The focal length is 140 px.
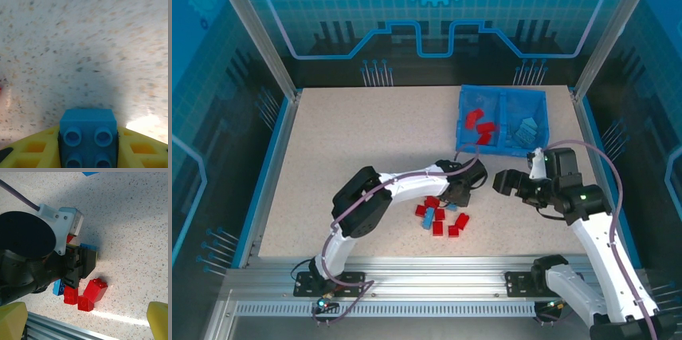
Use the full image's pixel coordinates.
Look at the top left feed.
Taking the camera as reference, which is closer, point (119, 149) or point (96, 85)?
point (119, 149)

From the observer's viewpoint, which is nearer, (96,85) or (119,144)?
(119,144)

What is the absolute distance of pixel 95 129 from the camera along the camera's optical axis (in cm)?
7.4

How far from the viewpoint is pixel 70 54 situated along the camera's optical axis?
96mm

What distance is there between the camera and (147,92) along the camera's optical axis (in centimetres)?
9.9

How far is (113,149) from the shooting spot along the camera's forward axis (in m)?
0.074

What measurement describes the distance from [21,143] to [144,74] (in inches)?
3.44

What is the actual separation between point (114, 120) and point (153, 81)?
4.6cm

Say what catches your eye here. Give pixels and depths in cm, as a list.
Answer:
- blue brick (87, 136): 7.5 cm

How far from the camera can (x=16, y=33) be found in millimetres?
95

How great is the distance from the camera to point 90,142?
0.076m

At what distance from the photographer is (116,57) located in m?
0.095

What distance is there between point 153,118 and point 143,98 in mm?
19

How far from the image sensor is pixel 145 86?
0.098 metres

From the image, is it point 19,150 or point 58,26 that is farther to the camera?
point 58,26

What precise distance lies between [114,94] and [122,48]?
0.110 ft

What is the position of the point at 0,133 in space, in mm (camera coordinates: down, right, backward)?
(38, -66, -107)

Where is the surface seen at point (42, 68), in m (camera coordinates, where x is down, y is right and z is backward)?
(-0.011, -0.029, -0.098)
